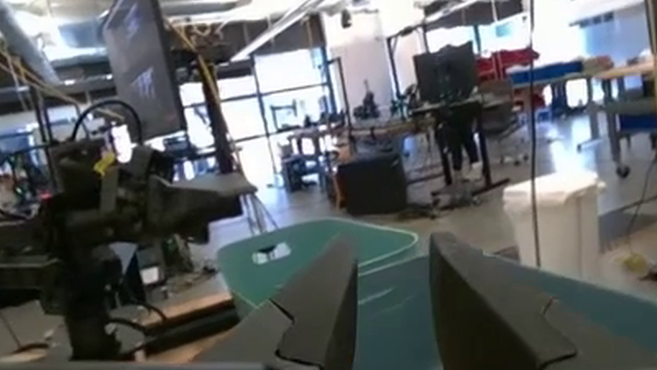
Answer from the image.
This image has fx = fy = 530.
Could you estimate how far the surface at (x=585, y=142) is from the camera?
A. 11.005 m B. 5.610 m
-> B.
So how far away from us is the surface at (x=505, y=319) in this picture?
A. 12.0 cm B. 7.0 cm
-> B.
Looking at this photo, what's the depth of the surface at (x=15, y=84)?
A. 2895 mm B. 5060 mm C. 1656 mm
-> B.
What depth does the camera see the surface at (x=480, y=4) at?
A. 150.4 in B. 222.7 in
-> B.
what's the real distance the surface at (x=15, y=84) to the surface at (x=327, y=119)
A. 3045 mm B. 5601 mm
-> A.
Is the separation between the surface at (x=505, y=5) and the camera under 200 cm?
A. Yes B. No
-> B.
